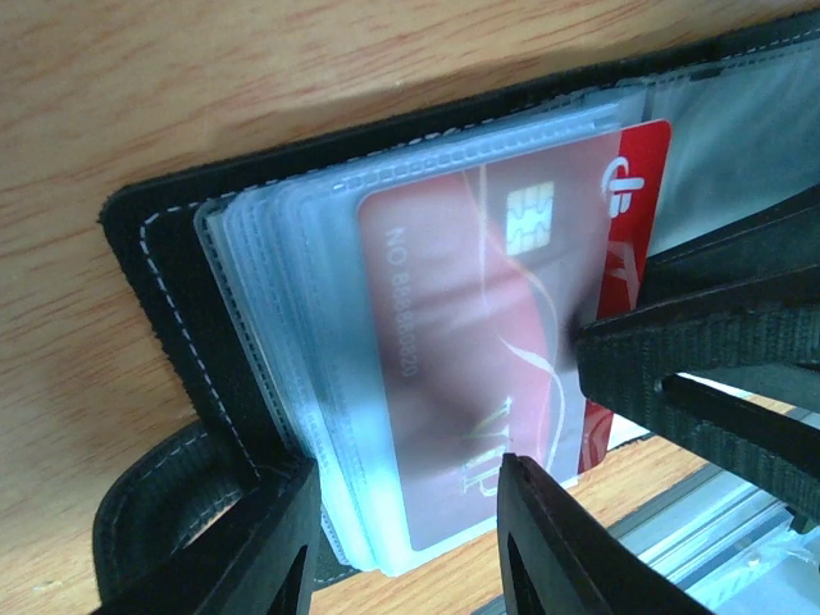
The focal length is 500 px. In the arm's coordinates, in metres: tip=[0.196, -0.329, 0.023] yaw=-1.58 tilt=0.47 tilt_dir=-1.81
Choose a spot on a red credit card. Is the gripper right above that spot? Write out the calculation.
Red credit card: pixel (488, 256)
Spot straight below the gripper: (407, 477)
Offset right in the picture ≈ 0.014 m
Offset up in the picture ≈ 0.044 m
Picture right, in the arm's axes = (cos(yaw), sin(yaw)) = (cos(-1.58), sin(-1.58)) = (-0.009, -1.000)
Picture up, in the arm's axes = (-sin(yaw), cos(yaw)) = (1.000, -0.009)
Move = offset right × picture right + offset up × picture up = 0.014 × (-0.009, -1.000) + 0.044 × (1.000, -0.009) = (0.044, -0.014) m
Goal = tip + move = (0.196, -0.329) + (0.044, -0.014) = (0.240, -0.343) m
Distance to move = √(0.044² + (-0.014)²) = 0.046 m
Lined up (within 0.02 m)? 0.046 ≥ 0.02, so no
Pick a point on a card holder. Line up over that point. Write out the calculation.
Card holder: pixel (736, 95)
Spot straight below the gripper: (407, 477)
Offset right in the picture ≈ 0.067 m
Offset up in the picture ≈ 0.064 m
Picture right, in the arm's axes = (cos(yaw), sin(yaw)) = (cos(-1.58), sin(-1.58)) = (-0.009, -1.000)
Picture up, in the arm's axes = (-sin(yaw), cos(yaw)) = (1.000, -0.009)
Move = offset right × picture right + offset up × picture up = 0.067 × (-0.009, -1.000) + 0.064 × (1.000, -0.009) = (0.063, -0.068) m
Goal = tip + move = (0.196, -0.329) + (0.063, -0.068) = (0.259, -0.397) m
Distance to move = √(0.063² + (-0.068)²) = 0.093 m
Lined up before the move (within 0.02 m)? 0.093 ≥ 0.02, so no
